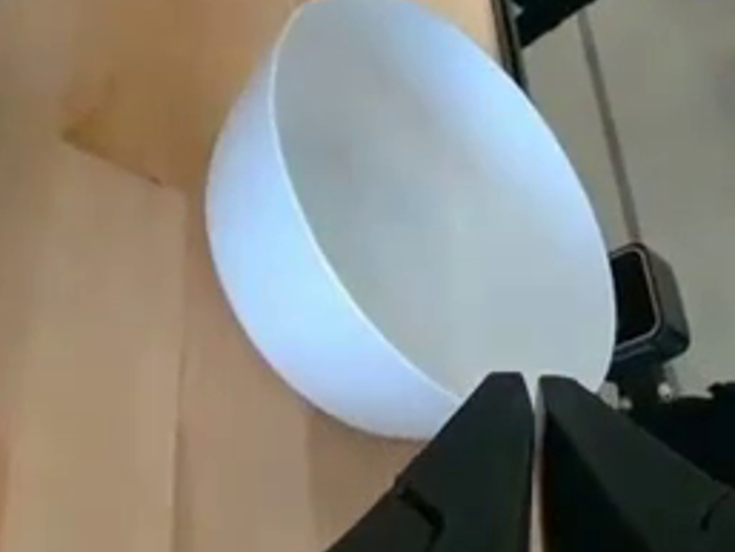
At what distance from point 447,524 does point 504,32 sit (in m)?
0.486

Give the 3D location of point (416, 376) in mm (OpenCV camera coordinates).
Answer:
(14, 28, 259)

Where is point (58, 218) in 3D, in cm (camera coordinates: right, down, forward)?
(-8.6, -1.6, 26.7)

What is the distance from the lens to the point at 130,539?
0.243m

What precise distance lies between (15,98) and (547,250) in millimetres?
202

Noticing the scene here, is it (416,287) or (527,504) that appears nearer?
(527,504)

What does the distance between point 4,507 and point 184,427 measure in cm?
5.5

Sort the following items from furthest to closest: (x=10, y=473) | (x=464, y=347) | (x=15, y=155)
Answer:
(x=464, y=347), (x=15, y=155), (x=10, y=473)

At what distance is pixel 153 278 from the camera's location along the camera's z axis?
28.1cm

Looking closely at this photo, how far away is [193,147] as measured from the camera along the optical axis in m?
0.314

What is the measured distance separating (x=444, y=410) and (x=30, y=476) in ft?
0.367

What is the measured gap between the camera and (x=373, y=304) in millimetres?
342

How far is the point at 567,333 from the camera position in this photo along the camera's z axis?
34.0 cm

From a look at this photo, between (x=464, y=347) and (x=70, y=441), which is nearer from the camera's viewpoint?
(x=70, y=441)

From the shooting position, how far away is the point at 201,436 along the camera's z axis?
0.271 m

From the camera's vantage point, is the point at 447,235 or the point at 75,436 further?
the point at 447,235

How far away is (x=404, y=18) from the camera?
1.113 feet

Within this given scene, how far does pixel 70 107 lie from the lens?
0.286 meters

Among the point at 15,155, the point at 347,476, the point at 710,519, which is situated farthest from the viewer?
the point at 347,476

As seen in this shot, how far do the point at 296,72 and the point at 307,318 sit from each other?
0.101 meters

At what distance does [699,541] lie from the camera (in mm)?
64

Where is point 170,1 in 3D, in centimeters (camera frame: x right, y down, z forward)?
(-7.0, -9.8, 33.5)

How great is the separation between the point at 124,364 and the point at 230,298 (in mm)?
42
